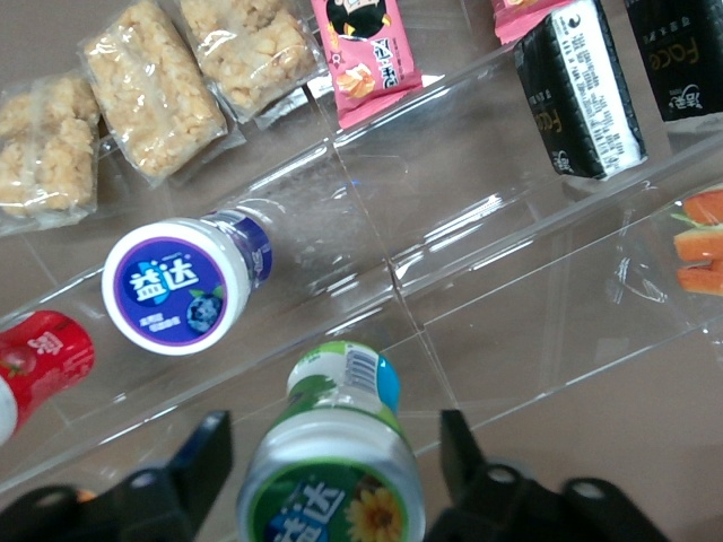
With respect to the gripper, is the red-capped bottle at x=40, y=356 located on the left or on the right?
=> left
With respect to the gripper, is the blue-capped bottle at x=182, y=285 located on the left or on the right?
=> left
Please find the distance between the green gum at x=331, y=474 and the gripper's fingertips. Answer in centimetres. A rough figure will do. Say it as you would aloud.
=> four centimetres
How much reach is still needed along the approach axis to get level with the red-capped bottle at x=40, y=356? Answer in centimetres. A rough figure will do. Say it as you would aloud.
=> seven centimetres
